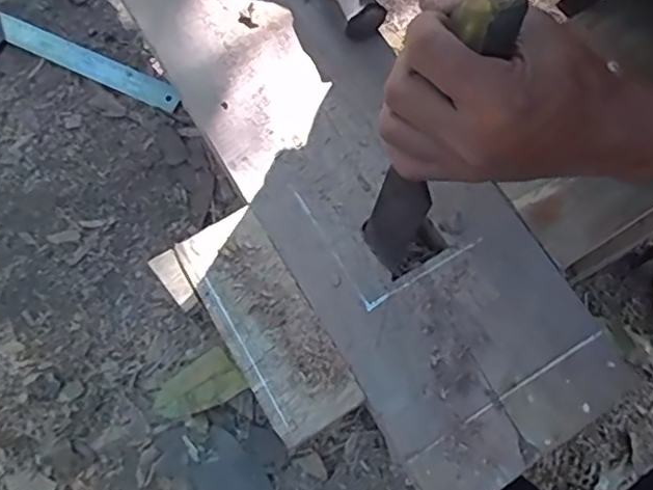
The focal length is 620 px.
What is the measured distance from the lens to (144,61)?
854 millimetres

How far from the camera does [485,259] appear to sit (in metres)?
0.464

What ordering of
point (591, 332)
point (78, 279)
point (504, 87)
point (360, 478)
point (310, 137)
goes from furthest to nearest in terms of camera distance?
1. point (78, 279)
2. point (360, 478)
3. point (310, 137)
4. point (591, 332)
5. point (504, 87)

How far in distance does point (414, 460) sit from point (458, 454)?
0.101 ft

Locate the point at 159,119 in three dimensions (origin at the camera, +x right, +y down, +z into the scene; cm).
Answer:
(-21.9, -16.7, 82.3)

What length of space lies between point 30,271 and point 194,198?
0.707 ft

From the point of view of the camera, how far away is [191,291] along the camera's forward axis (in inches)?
18.48

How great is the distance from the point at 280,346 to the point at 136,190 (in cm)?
43.5

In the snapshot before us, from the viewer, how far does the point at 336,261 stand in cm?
47.0

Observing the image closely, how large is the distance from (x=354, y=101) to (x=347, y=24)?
6.1cm

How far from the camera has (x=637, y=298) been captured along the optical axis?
735 millimetres

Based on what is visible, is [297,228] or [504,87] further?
[297,228]

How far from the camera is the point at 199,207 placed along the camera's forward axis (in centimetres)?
79.3

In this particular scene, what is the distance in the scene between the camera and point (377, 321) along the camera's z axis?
456 millimetres

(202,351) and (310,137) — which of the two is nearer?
(310,137)

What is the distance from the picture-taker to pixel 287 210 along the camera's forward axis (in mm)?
483

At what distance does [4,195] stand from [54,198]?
0.059 m

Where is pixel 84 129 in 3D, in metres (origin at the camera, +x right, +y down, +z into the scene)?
(-0.315, -0.154, 0.823)

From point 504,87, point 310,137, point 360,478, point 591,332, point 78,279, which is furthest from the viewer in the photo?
point 78,279

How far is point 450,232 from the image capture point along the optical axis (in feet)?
1.538

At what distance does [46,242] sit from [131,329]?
0.161 m

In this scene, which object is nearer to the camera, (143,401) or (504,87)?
(504,87)

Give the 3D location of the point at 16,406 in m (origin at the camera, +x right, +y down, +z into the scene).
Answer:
(-0.349, 0.180, 0.733)
